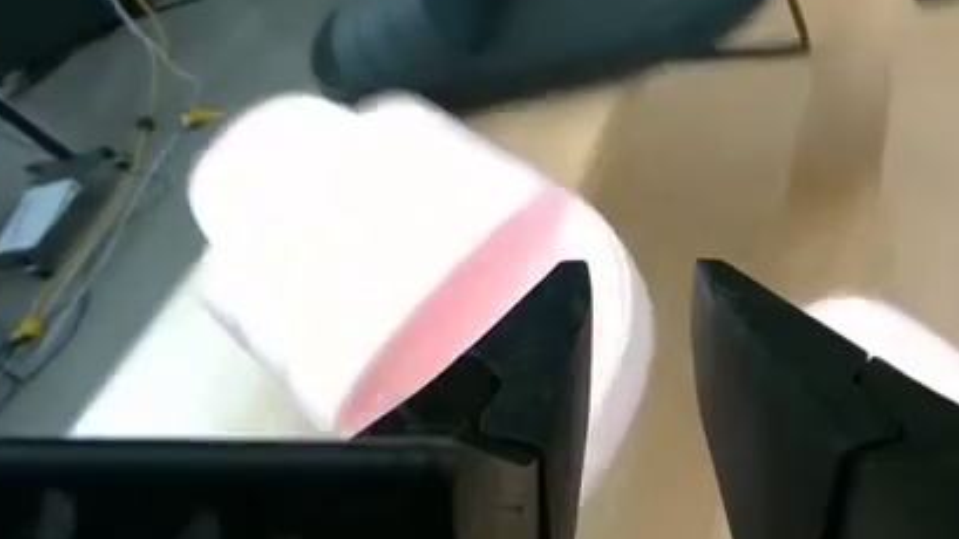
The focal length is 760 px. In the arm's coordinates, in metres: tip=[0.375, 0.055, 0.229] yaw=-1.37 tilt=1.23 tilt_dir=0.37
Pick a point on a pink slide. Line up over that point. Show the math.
Pink slide: pixel (385, 230)
Going straight down, the gripper lands: below the picture
Error right in the picture: about -0.088 m
Error up in the picture: about 0.081 m
Picture right, in the arm's axes = (cos(yaw), sin(yaw)) = (cos(-1.37), sin(-1.37)) = (0.199, -0.980)
Picture up, in the arm's axes = (-sin(yaw), cos(yaw)) = (0.980, 0.199)
Move = error right * picture right + error up * picture up = -0.088 * (0.199, -0.980) + 0.081 * (0.980, 0.199) = (0.062, 0.102) m
Goal = tip + move = (0.375, 0.055) + (0.062, 0.102) = (0.437, 0.157) m
Distance to move = sqrt(0.062^2 + 0.102^2) = 0.119 m
Lined up to begin with (within 0.02 m)? 0.119 >= 0.02, so no
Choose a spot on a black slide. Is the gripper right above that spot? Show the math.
Black slide: pixel (500, 10)
Going straight down, the gripper lands: below the picture
Error right in the picture: about -0.070 m
Error up in the picture: about 0.216 m
Picture right, in the arm's axes = (cos(yaw), sin(yaw)) = (cos(-1.37), sin(-1.37)) = (0.199, -0.980)
Picture up, in the arm's axes = (-sin(yaw), cos(yaw)) = (0.980, 0.199)
Move = error right * picture right + error up * picture up = -0.070 * (0.199, -0.980) + 0.216 * (0.980, 0.199) = (0.198, 0.112) m
Goal = tip + move = (0.375, 0.055) + (0.198, 0.112) = (0.573, 0.167) m
Distance to move = sqrt(0.198^2 + 0.112^2) = 0.227 m
Lined up (within 0.02 m)? 0.227 >= 0.02, so no
